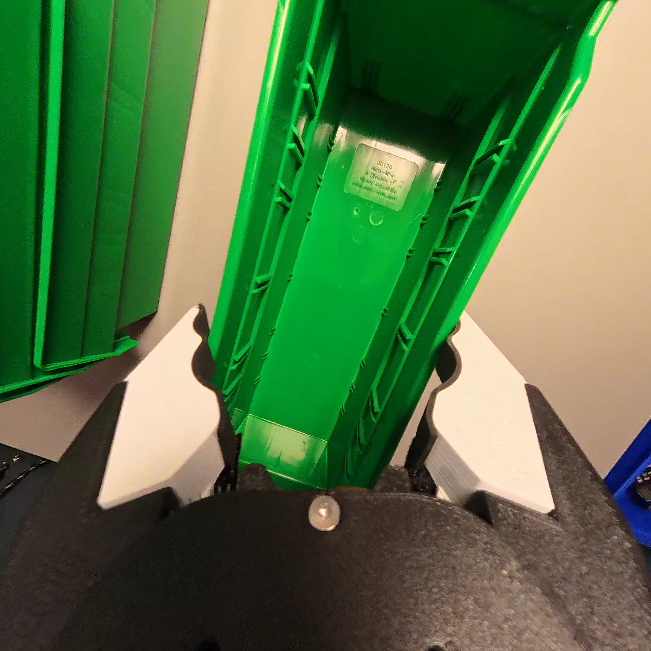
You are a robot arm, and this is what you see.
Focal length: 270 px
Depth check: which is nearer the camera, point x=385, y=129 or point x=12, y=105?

Point x=12, y=105.

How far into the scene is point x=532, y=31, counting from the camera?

10 centimeters.

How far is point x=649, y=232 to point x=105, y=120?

33 centimeters.

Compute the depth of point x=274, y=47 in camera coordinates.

9 centimeters.

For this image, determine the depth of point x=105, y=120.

13 centimeters.

